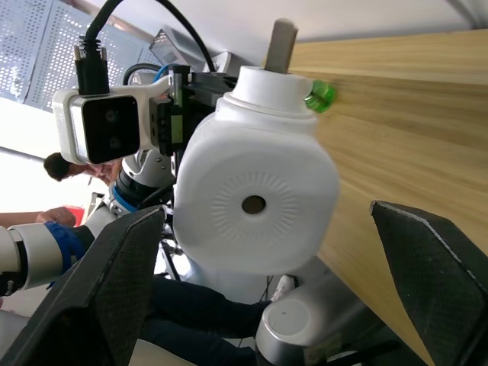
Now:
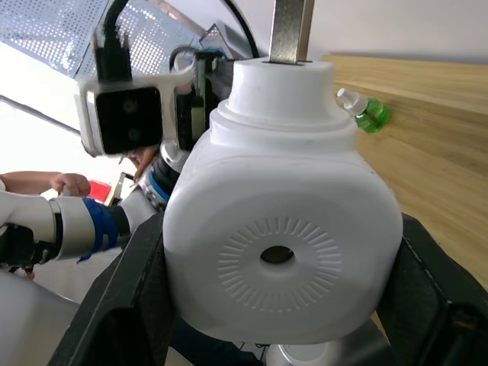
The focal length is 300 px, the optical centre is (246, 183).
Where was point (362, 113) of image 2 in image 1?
[309, 95]
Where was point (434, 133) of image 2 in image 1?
[374, 104]
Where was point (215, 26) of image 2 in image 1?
[162, 31]
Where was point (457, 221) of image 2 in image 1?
[402, 179]
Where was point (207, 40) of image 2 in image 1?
[156, 47]
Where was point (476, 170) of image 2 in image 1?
[412, 131]
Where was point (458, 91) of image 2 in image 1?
[389, 62]
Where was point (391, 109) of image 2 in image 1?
[335, 87]
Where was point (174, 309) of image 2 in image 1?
on the gripper
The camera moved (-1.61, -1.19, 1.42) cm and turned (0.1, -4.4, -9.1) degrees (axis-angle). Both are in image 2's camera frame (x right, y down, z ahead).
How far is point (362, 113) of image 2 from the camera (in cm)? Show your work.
Same point in image 1: (309, 95)
Lens distortion: small
Without the rotation = (309, 95) rotated by (-0.1, 4.4, 9.1) degrees = (347, 107)
Shift in x = 347 - 362 = -15 px
Pixels from centre = 347 - 246 = 101 px
Depth = (focal length * move right - pixels from centre * move ahead) / shift = (300 * (-1.61) - 101 * 1.42) / (-15) = (-483 - 143.42) / (-15) = -626.42 / (-15) = 41.8 cm
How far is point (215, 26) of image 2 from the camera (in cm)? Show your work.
Same point in image 1: (162, 31)
Lens distortion: small
Without the rotation = (162, 31) rotated by (-0.1, 4.4, 9.1) degrees = (211, 25)
Shift in x = 211 - 215 = -4 px, too small to triangulate
Depth by eye ~ 102.0 cm
